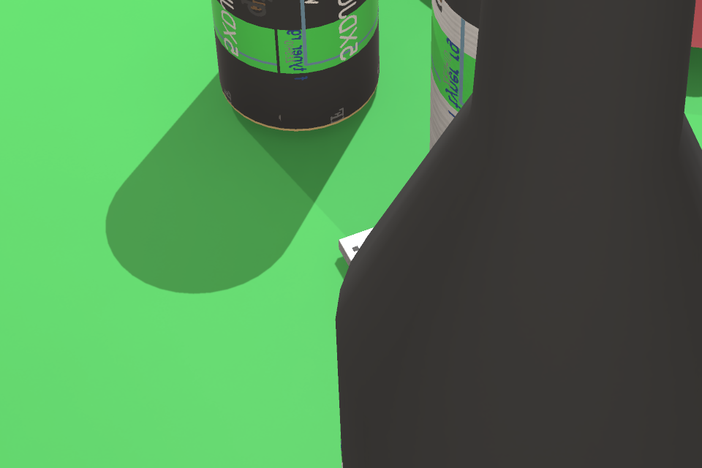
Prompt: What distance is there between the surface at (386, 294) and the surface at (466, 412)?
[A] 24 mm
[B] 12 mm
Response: A

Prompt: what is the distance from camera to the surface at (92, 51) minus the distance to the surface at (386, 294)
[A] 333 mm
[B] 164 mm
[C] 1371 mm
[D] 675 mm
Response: A

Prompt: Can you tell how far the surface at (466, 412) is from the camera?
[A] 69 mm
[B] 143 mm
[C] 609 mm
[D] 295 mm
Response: D

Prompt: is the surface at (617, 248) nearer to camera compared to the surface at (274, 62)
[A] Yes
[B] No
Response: A

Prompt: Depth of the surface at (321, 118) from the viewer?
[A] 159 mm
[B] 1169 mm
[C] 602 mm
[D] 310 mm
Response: C

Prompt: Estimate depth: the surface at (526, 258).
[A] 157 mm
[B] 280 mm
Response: B

